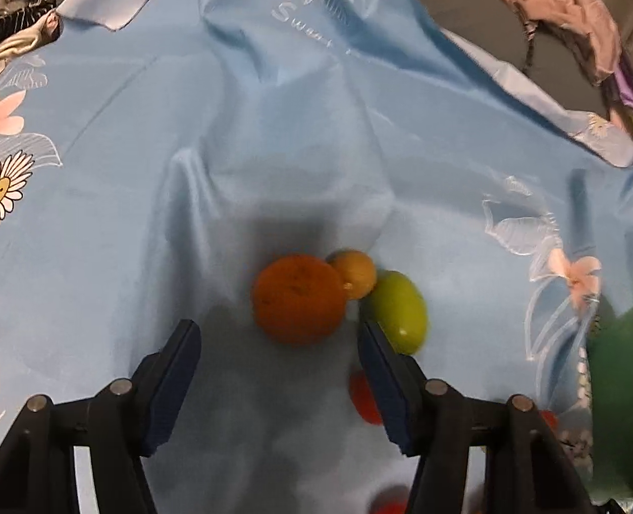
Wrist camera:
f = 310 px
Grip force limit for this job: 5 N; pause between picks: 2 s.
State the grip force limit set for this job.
5 N
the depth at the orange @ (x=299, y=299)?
12.4 cm
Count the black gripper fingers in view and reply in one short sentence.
There are two black gripper fingers in view.
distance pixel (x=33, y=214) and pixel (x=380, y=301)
20.8 cm
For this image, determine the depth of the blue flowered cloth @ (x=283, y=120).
19.8 cm
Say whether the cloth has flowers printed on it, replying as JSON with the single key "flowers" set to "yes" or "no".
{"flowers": "yes"}
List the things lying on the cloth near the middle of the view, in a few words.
orange fruit, small yellow-orange fruit, green fruit, red object
